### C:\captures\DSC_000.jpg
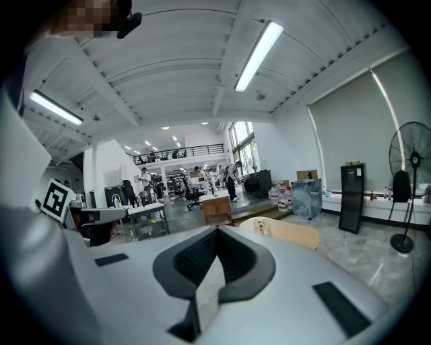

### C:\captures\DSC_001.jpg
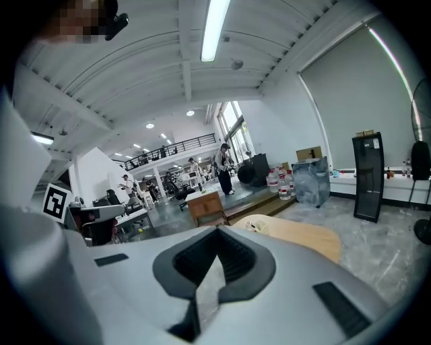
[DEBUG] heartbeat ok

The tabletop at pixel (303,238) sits 0.56 m from the camera.
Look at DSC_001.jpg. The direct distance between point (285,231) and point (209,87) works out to 2.82 m.
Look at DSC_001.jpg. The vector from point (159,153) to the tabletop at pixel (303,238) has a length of 7.07 m.
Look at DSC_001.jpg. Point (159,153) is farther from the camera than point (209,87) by 4.01 m.
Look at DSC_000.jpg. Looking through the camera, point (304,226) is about 0.91 m away.
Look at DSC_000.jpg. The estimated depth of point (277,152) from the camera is 3.05 m.
